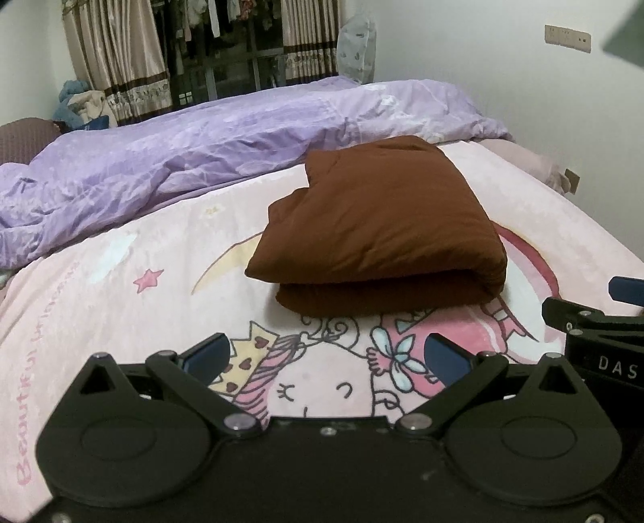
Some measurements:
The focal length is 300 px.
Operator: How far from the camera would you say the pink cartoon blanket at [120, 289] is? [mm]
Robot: 379
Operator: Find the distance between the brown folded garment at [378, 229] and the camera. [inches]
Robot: 11.2
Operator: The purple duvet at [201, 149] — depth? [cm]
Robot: 62.7
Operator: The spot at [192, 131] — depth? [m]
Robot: 0.758
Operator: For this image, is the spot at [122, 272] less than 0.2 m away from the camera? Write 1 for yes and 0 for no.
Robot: 0
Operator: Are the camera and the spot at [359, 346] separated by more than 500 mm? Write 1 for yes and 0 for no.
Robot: 0
